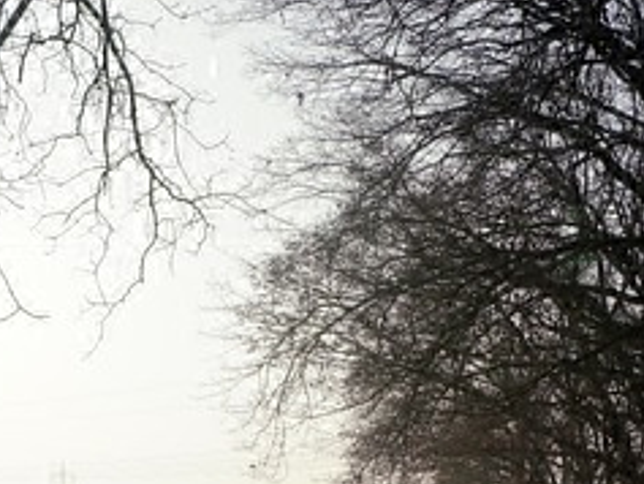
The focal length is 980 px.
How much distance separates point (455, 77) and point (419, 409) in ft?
8.09

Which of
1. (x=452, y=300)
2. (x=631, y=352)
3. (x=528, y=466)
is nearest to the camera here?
(x=452, y=300)

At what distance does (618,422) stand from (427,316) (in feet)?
43.9

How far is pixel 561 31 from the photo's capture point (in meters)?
4.93

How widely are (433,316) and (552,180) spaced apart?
1.40 meters

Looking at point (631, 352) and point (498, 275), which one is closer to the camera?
point (498, 275)

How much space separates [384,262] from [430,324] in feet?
2.08

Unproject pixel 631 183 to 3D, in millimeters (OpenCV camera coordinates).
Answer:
(2095, -409, 6962)

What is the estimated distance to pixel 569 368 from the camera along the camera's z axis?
7.13 m

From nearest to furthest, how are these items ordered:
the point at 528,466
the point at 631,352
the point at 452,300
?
the point at 452,300
the point at 631,352
the point at 528,466

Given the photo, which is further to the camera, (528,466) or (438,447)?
(528,466)

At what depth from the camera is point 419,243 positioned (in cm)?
713

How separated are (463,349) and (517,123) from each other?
1.64 m

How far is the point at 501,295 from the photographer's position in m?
6.28

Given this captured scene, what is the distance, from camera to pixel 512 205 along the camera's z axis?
678 centimetres

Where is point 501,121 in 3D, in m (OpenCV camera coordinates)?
(0.98, -0.68, 5.55)

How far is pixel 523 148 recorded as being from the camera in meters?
5.71

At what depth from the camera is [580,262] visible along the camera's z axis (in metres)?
7.29

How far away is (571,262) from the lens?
262 inches

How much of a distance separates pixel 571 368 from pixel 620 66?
2.69 meters

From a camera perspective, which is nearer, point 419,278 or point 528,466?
point 419,278

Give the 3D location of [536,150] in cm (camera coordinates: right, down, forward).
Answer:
(112, -49, 534)

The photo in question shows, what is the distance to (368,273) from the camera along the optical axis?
850cm
